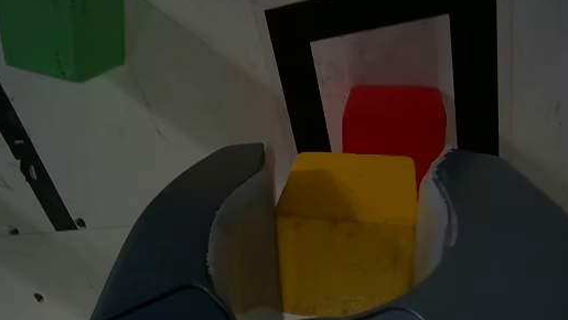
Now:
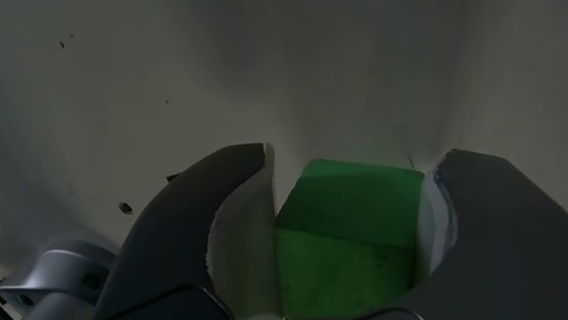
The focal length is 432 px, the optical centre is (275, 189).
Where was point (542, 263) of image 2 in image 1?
on the gripper
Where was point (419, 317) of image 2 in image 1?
on the gripper
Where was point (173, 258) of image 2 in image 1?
on the gripper
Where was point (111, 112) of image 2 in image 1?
out of view
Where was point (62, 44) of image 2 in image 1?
out of view
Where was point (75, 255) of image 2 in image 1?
out of view
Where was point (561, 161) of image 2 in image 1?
out of view
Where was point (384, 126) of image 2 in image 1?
out of view
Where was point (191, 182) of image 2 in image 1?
on the gripper
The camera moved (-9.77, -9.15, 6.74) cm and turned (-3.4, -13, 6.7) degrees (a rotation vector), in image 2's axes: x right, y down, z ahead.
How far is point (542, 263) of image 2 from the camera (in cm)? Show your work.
Match in image 1: it moves with the camera, so can't triangulate
Depth: about 6.7 cm
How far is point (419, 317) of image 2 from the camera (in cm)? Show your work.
Match in image 1: it moves with the camera, so can't triangulate
Depth: about 6.1 cm
